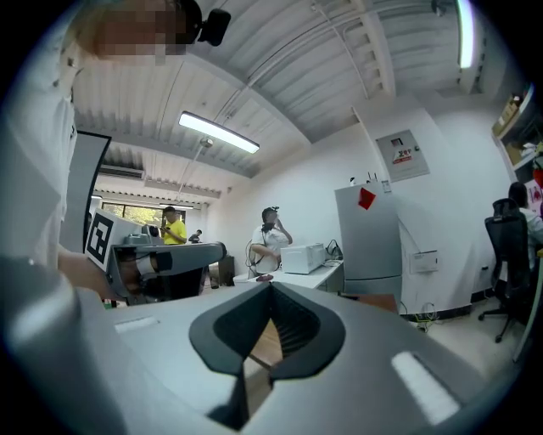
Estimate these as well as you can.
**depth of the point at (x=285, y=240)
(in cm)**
165.4 centimeters.

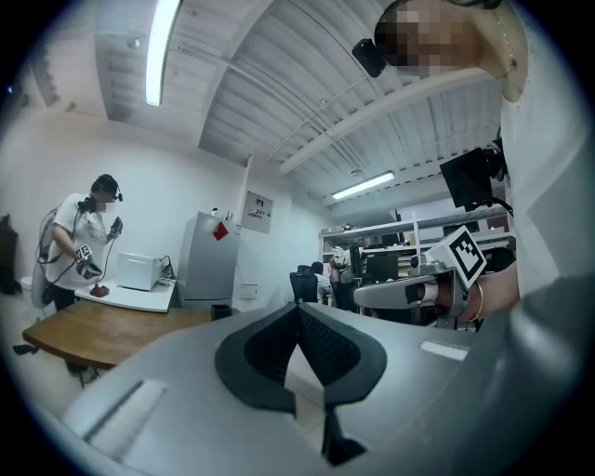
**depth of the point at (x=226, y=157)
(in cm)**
211.9 centimeters.

